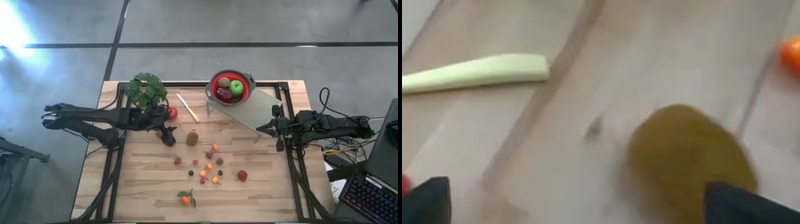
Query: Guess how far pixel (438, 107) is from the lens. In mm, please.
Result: ~289 millimetres
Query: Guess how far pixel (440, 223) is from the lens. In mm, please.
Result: ~94 millimetres
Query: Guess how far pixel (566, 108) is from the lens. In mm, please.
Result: ~298 millimetres
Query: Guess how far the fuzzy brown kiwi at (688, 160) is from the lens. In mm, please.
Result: ~241 millimetres
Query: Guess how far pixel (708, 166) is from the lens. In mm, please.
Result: ~241 millimetres
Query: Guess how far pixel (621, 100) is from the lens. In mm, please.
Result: ~305 millimetres
